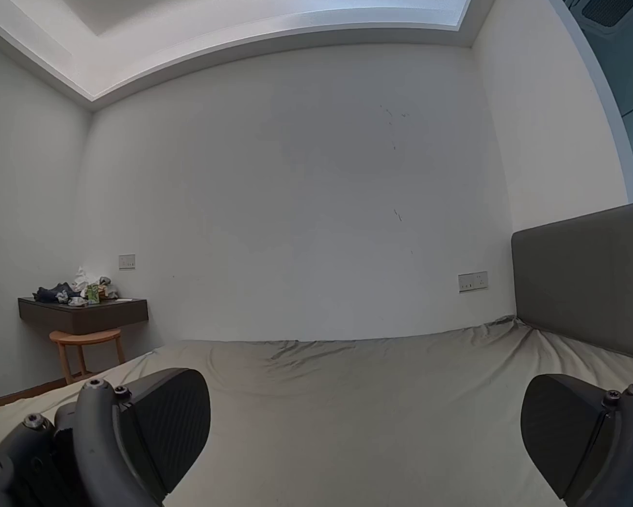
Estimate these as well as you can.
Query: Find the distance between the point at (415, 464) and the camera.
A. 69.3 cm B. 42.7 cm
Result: B
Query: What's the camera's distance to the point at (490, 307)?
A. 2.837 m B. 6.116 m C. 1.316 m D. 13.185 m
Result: C
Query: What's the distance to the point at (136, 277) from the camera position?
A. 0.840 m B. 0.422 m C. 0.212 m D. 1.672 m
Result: D
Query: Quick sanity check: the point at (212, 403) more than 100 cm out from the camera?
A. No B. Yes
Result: A
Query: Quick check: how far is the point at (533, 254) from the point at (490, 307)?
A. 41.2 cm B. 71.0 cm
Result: A
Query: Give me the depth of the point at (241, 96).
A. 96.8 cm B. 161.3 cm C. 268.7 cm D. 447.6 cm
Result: B
